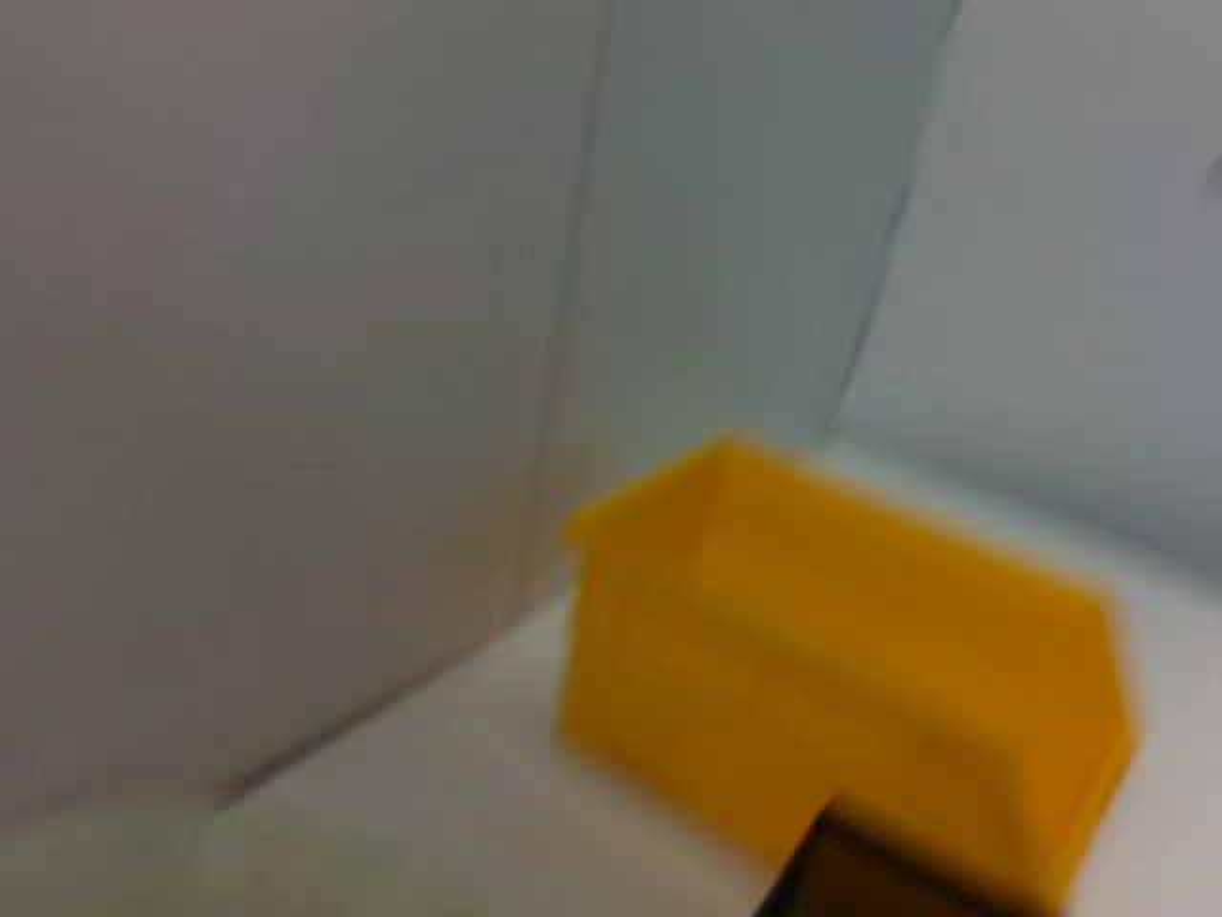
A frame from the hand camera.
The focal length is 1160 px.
**Question:** How wide is the trash can at (x=841, y=696) from the gripper's point of view?
a: 47.5 centimetres
b: 23.7 centimetres
c: 33.5 centimetres
**Answer:** b

**Question:** What is the depth value of the trash can at (x=841, y=696)?
a: 24.7 centimetres
b: 42.8 centimetres
c: 14.3 centimetres
**Answer:** b

